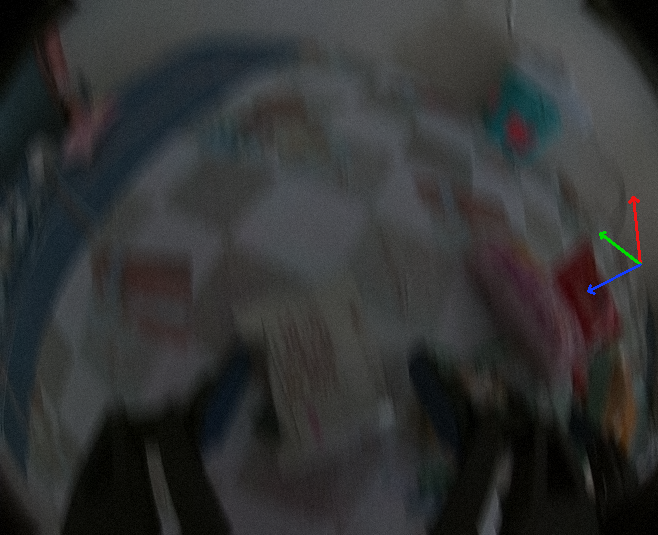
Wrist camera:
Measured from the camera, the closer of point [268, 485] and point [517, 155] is point [268, 485].
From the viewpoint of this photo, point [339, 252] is 14.6 cm away.
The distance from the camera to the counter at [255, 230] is 14.5 cm.
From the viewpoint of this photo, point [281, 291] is 13.5 cm away.
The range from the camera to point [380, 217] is 15.7 cm.
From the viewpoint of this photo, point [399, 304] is 14.0 cm away.
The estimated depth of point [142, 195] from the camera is 14.5 cm.
